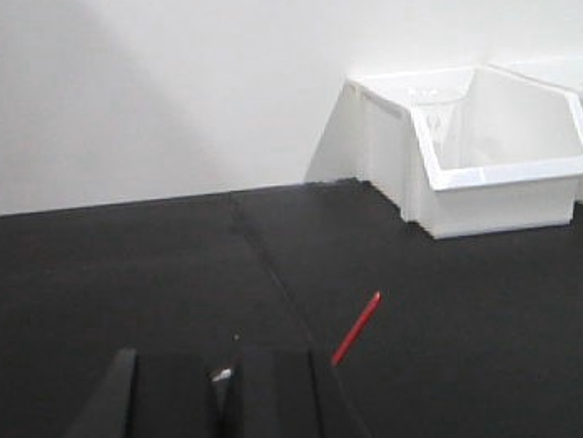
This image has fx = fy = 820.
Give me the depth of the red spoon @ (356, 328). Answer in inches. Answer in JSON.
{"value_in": 22.7}

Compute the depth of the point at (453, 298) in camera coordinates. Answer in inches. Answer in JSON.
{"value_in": 24.5}

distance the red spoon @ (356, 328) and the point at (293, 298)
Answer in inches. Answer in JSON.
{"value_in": 2.7}

